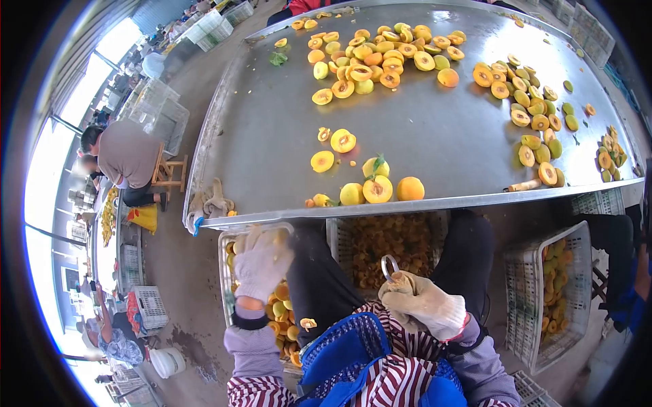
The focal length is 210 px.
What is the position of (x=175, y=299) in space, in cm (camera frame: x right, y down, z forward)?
(-124.0, 70.2, 105.1)

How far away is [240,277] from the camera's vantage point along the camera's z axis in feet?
1.068

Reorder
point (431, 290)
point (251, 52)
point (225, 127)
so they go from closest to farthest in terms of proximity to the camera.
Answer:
point (431, 290) → point (225, 127) → point (251, 52)

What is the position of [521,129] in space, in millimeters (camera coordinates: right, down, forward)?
(518, -219, 405)

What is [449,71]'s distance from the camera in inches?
18.14

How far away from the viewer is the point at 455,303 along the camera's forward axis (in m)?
0.234

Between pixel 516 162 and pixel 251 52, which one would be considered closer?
pixel 516 162

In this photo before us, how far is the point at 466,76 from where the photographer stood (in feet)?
1.570

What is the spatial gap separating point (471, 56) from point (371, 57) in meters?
0.376

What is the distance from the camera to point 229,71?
788 mm

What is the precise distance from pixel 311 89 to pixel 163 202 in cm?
150.7

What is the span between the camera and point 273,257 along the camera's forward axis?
0.367 m

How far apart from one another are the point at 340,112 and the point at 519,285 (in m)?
0.915

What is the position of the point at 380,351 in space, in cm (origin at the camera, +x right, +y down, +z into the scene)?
(6.6, 25.7, 29.7)

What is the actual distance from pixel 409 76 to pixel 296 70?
425 mm

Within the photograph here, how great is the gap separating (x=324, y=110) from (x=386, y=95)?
0.191 m

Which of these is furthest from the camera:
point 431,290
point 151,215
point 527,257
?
point 151,215

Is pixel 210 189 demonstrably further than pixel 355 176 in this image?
Yes

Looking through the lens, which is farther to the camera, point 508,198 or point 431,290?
point 508,198

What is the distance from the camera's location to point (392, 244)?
78.3 centimetres

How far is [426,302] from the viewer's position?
0.234 metres

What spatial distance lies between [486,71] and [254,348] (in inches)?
34.68

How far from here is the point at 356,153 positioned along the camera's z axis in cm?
51.9
